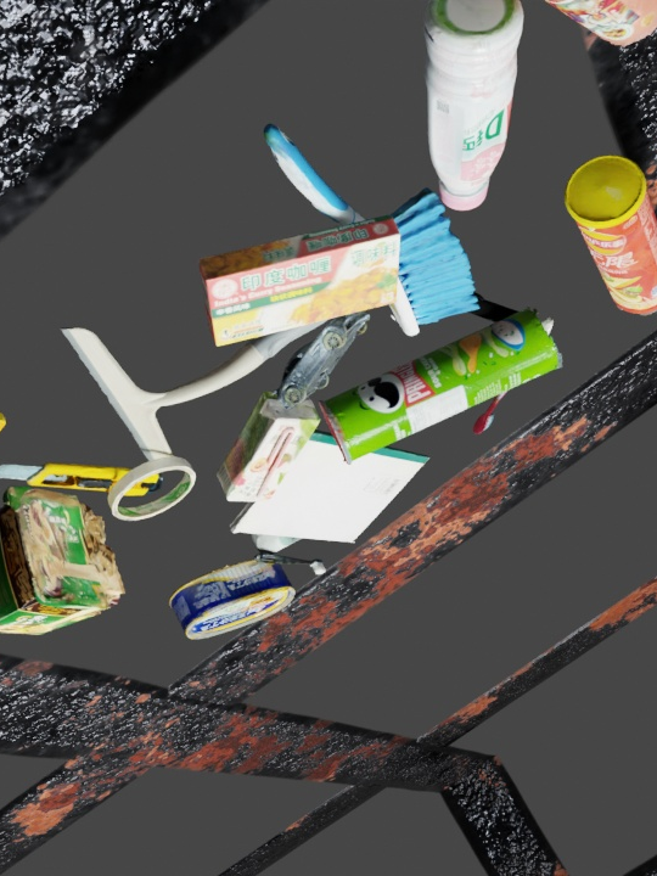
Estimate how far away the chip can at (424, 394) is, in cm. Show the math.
Opposite edges: (317, 429), (552, 322)
True size across the line of sight ≈ 25.9 cm
Size in the image = sqrt((552 - 317)^2 + (429 - 322)^2) = 258 px
Focal length ≈ 1120 px
Depth = focal length * true size / size in the image = 1120 * 25.9 / 258 = 112.4 cm
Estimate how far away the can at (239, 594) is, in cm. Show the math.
Opposite edges: (177, 619), (287, 578)
True size across the line of sight ≈ 14.0 cm
Size in the image = sqrt((287 - 177)^2 + (619 - 578)^2) = 117 px
Depth = focal length * true size / size in the image = 1120 * 14.0 / 117 = 134.0 cm
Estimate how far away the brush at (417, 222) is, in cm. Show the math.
Opposite edges: (269, 124), (423, 325)
True size across the line of sight ≈ 20.8 cm
Size in the image = sqrt((423 - 269)^2 + (325 - 124)^2) = 253 px
Depth = focal length * true size / size in the image = 1120 * 20.8 / 253 = 92.1 cm
